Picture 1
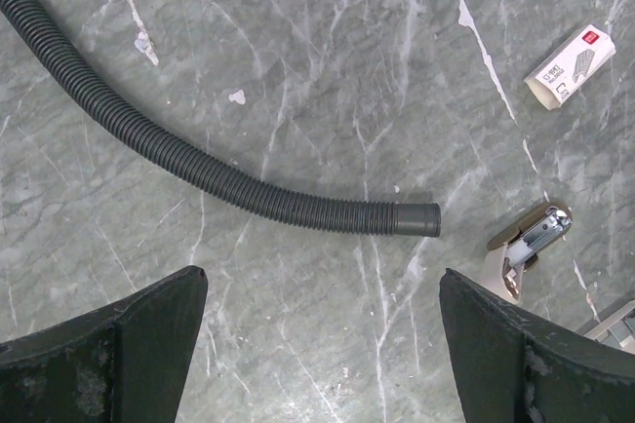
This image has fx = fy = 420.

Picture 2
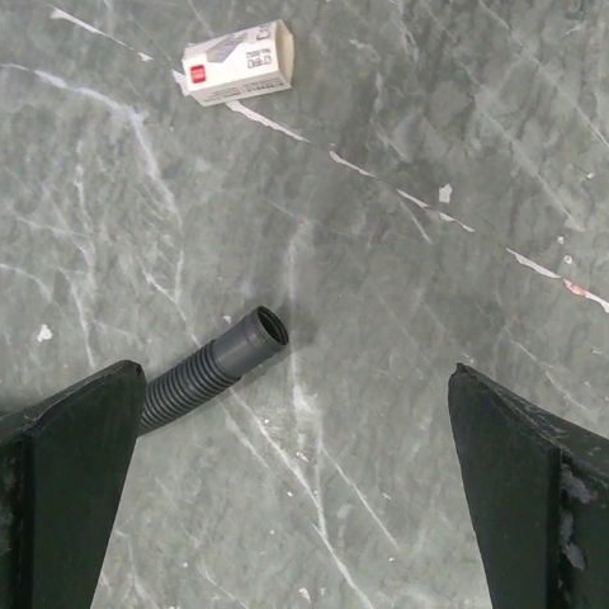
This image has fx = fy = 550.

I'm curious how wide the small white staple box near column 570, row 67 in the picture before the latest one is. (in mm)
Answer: 31 millimeters
